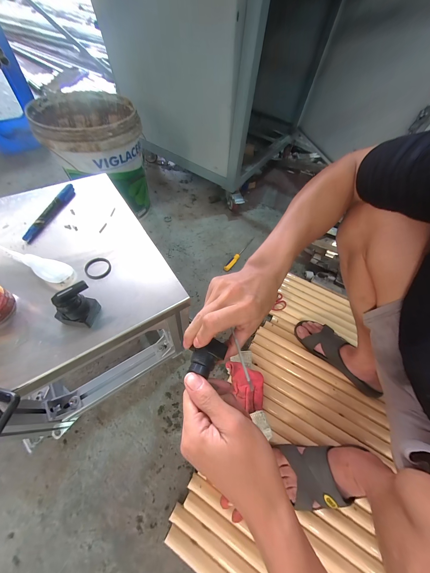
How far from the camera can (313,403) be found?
0.500 m

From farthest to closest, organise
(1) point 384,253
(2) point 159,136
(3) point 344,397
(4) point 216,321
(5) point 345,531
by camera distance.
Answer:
(2) point 159,136 > (3) point 344,397 > (5) point 345,531 > (1) point 384,253 > (4) point 216,321

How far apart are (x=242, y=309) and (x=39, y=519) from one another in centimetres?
61.6

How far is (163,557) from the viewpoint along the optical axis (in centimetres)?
38.2

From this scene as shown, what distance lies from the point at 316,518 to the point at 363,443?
0.609 ft

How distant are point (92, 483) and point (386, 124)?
193.5cm

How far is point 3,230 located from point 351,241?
1.847 ft

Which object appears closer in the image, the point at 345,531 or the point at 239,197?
the point at 345,531

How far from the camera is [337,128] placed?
1.095 m

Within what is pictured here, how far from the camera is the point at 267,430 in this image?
0.424 meters

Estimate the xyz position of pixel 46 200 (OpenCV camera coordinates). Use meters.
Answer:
(-0.294, -0.150, 0.349)

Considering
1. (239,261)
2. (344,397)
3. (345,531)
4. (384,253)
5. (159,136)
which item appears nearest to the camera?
(384,253)

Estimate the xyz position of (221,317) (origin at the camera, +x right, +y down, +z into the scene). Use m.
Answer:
(0.006, 0.029, 0.191)

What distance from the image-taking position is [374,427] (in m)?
0.488

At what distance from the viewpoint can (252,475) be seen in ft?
0.512

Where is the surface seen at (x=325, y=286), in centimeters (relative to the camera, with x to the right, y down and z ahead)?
(40.6, 0.1, 73.5)

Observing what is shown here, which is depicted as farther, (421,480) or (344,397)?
(344,397)

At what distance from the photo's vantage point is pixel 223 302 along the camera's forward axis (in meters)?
0.208

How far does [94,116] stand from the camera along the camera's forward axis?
71.9cm

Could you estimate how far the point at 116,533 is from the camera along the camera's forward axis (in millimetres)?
395

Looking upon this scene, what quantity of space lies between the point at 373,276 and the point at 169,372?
1.684ft

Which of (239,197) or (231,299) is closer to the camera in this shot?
(231,299)

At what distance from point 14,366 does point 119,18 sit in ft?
2.394
